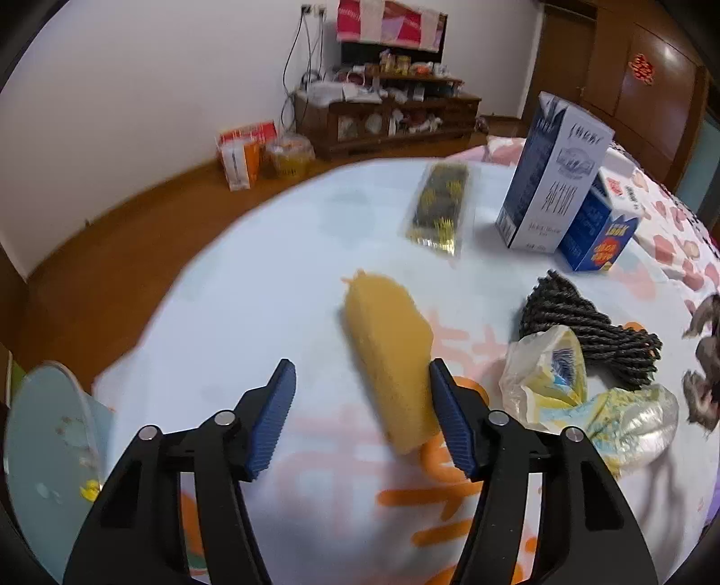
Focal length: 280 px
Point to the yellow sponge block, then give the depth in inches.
(389, 365), 4in
